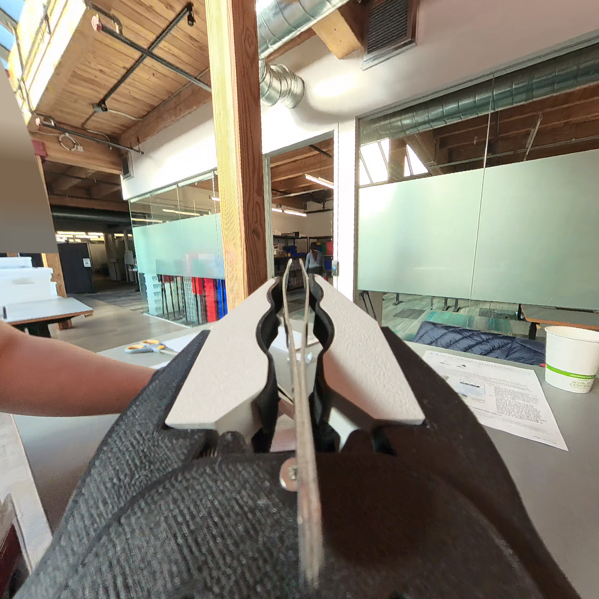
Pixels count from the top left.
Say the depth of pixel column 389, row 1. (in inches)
Around 71 in.
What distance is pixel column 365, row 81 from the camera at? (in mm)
2034 mm.
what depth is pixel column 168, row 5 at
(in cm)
Its depth is about 221 cm.
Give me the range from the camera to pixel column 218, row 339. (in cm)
Close to 9 cm.
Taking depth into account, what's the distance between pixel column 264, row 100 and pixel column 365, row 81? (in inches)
The distance is about 34 in.
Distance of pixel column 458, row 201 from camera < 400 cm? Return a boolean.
True
